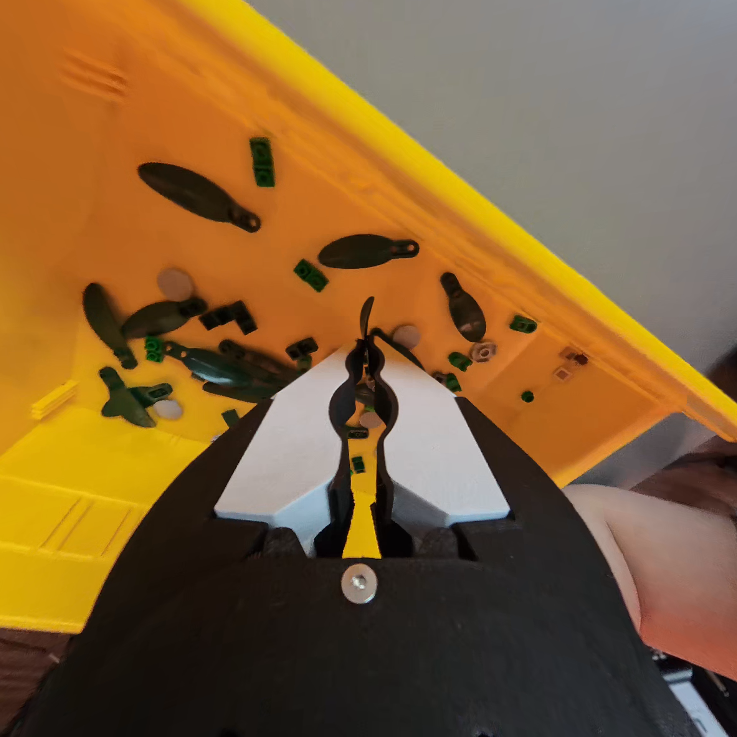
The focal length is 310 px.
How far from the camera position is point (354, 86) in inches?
4.68

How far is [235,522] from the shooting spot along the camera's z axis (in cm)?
6.3

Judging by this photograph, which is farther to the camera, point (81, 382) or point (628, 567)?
point (628, 567)

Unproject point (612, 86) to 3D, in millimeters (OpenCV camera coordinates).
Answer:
(98, -114, 124)

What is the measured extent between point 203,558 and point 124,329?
149mm

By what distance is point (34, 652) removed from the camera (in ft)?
6.660

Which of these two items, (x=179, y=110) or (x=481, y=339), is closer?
(x=179, y=110)

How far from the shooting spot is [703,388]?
0.079m

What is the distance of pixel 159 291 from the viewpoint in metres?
0.153

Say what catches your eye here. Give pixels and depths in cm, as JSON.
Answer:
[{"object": "yellow bin", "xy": [80, 159], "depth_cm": 11.3}]

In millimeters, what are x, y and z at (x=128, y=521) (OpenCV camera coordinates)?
(-126, 80, 163)

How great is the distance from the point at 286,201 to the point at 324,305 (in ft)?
0.165

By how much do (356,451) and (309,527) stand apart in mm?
161

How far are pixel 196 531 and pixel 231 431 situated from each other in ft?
0.092

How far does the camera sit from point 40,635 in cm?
193.1

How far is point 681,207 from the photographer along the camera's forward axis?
152mm

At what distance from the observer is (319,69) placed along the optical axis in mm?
41

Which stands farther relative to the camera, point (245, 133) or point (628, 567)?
point (628, 567)
